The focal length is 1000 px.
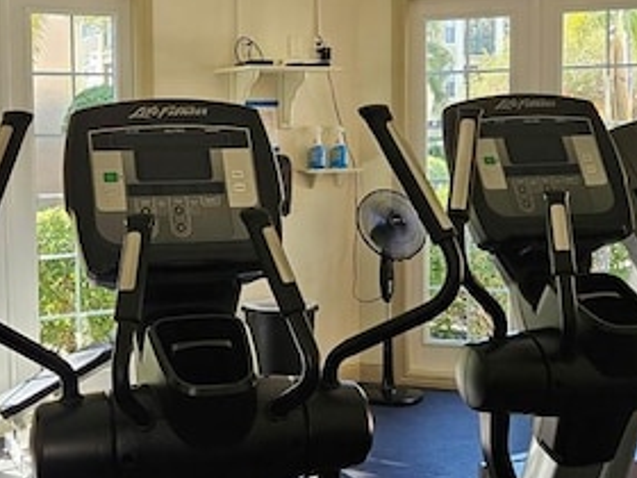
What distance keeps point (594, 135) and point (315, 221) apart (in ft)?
10.4

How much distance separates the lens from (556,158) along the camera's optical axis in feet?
7.84

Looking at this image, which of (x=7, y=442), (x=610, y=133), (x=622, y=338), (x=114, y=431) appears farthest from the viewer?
(x=7, y=442)

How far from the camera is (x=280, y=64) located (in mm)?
5204

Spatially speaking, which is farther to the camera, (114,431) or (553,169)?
(553,169)

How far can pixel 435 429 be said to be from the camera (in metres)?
4.95

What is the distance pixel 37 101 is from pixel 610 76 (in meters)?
2.91

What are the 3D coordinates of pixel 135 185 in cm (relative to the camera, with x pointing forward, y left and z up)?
(177, 33, 10)

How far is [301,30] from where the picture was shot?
5410mm

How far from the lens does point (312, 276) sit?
558 cm

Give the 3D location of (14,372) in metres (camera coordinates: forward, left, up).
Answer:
(4.75, 1.46, -0.64)

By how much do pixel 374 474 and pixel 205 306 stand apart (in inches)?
106

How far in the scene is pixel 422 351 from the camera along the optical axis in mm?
5677

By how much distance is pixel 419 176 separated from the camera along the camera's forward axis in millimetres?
2033

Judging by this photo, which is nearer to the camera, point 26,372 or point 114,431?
point 114,431

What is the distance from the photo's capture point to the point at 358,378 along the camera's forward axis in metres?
5.76

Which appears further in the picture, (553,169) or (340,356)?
(553,169)

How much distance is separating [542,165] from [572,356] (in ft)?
1.46

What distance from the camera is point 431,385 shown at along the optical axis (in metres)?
5.64

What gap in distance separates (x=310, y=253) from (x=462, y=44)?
140 cm

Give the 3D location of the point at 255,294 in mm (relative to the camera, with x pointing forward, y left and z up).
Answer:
(5273, 332, -289)

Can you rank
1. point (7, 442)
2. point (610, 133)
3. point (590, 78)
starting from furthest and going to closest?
point (590, 78), point (7, 442), point (610, 133)

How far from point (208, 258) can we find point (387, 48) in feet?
13.0
